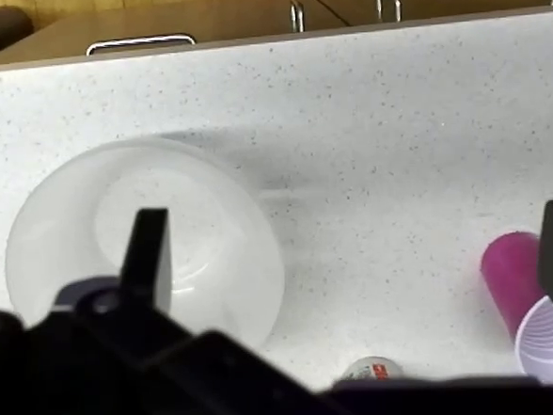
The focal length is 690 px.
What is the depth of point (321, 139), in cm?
54.9
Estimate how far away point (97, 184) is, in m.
0.544
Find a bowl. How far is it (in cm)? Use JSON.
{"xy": [220, 265], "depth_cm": 57.7}
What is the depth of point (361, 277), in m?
0.589
